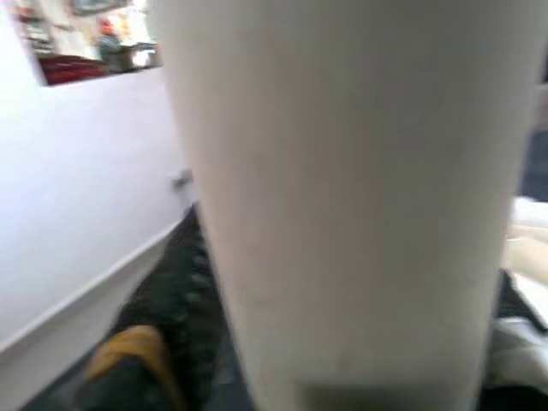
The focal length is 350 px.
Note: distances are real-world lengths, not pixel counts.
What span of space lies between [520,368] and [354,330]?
3.8cm

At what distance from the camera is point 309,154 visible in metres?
0.041

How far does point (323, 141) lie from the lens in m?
0.041

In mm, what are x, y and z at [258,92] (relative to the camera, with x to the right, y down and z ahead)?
(-2, -15, 49)

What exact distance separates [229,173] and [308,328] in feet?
0.119

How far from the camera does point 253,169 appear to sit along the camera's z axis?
4.5 cm

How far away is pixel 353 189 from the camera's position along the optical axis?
0.041 metres

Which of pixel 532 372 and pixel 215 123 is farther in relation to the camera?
pixel 532 372

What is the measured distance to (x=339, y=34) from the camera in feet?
0.149

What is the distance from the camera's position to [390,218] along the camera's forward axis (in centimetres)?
4.4

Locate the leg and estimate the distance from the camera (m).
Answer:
(342, 198), 0.041 m

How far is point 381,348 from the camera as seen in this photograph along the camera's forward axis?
6.7 cm

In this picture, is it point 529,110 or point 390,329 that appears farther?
point 390,329

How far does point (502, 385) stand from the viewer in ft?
0.252

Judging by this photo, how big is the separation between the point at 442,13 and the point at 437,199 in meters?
0.025

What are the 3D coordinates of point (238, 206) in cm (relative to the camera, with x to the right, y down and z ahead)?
(-0.5, 0.1, 4.7)

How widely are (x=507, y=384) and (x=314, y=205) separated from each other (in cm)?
7.1
